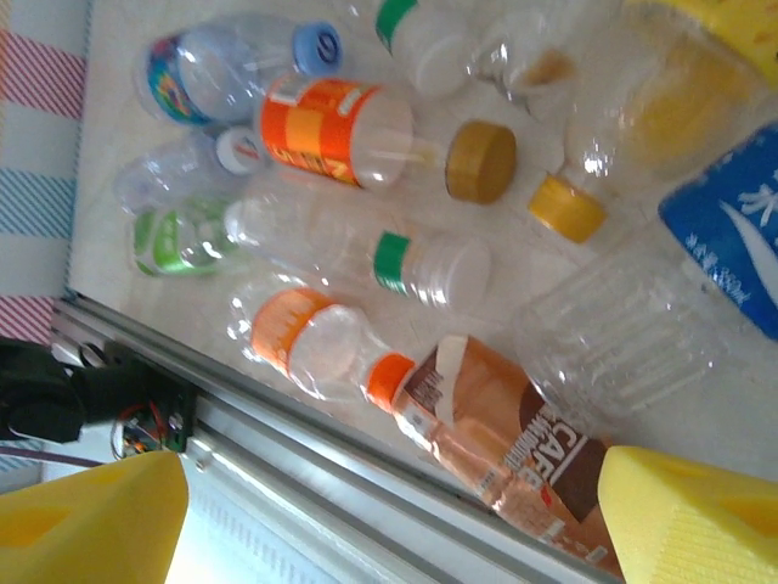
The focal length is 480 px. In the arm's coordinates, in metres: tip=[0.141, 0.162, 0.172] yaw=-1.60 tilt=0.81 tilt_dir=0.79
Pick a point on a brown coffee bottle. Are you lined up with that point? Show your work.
Brown coffee bottle: at (511, 439)
Going straight down, the gripper lands at: (587, 390)
Offset right in the picture ≈ -0.023 m
Offset up in the picture ≈ -0.019 m
Picture right, in the arm's axes = (cos(yaw), sin(yaw)) = (cos(-1.60), sin(-1.60)) = (-0.029, -1.000)
Picture up, in the arm's axes = (-sin(yaw), cos(yaw)) = (1.000, -0.029)
Move = offset right × picture right + offset up × picture up = -0.023 × (-0.029, -1.000) + (-0.019) × (1.000, -0.029) = (-0.018, 0.024) m
Target = tip + move = (0.141, 0.162) + (-0.018, 0.024) = (0.123, 0.186) m
Length of the move = √((-0.018)² + 0.024²) = 0.030 m
Lined up (within 0.02 m)? 0.030 ≥ 0.02, so no
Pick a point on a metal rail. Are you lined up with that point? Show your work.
Metal rail: at (305, 476)
Going straight down, the gripper lands at: (587, 390)
Offset right in the picture ≈ -0.209 m
Offset up in the picture ≈ -0.083 m
Picture right, in the arm's axes = (cos(yaw), sin(yaw)) = (cos(-1.60), sin(-1.60)) = (-0.029, -1.000)
Picture up, in the arm's axes = (-sin(yaw), cos(yaw)) = (1.000, -0.029)
Move = offset right × picture right + offset up × picture up = -0.209 × (-0.029, -1.000) + (-0.083) × (1.000, -0.029) = (-0.077, 0.211) m
Target = tip + move = (0.141, 0.162) + (-0.077, 0.211) = (0.064, 0.373) m
Length of the move = √((-0.077)² + 0.211²) = 0.225 m
Lined up (within 0.02 m)? 0.225 ≥ 0.02, so no
